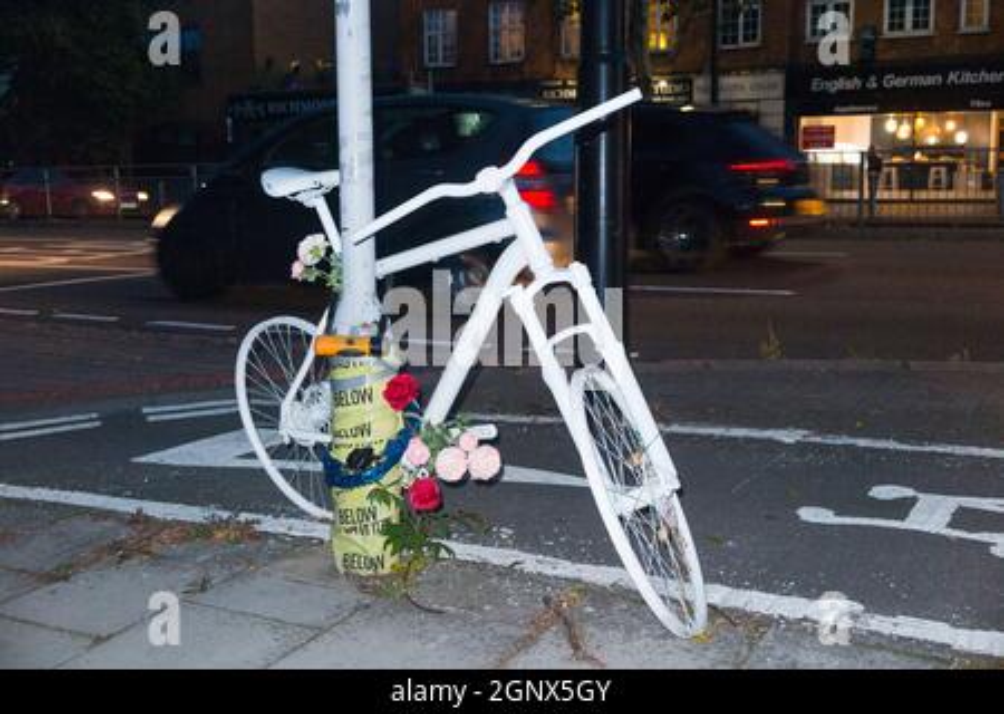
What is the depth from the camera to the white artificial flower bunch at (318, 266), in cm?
444.1
